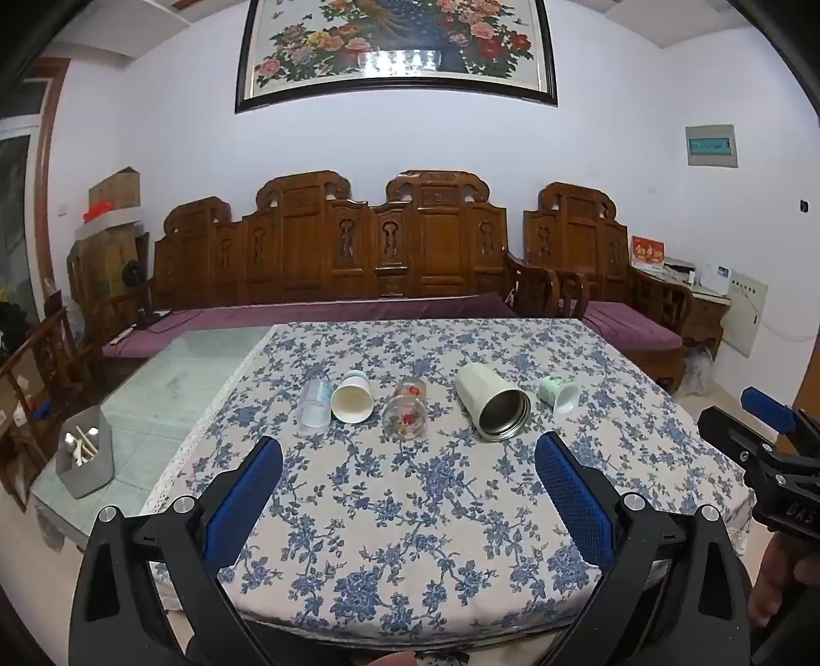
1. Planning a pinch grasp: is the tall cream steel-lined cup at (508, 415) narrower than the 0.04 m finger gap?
no
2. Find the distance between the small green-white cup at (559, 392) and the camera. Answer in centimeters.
~49.5 cm
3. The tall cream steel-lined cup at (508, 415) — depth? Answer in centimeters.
~49.3 cm
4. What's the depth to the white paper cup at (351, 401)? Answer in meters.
~0.499 m
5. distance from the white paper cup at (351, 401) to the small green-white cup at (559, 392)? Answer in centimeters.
~35.1 cm
